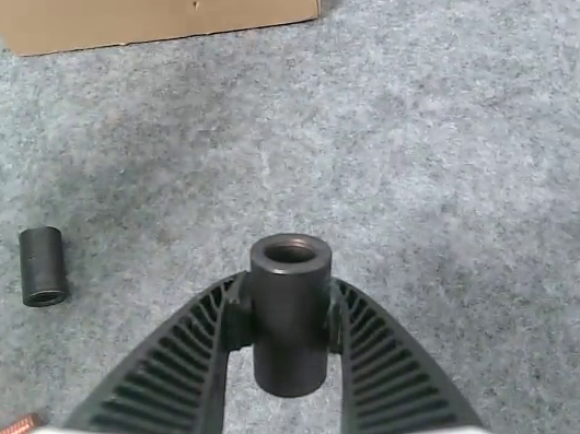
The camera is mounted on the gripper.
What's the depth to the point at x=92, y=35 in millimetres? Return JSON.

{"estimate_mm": 285}

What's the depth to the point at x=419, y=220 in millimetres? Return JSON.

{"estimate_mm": 232}

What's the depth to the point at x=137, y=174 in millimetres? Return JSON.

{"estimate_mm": 258}

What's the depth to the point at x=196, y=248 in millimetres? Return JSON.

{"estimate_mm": 239}

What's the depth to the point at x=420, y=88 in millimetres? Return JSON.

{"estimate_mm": 260}

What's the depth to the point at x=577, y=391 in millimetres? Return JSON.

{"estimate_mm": 196}

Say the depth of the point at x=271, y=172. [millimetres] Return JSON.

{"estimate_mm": 251}

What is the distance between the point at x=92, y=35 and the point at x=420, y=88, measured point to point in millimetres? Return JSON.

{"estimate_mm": 187}

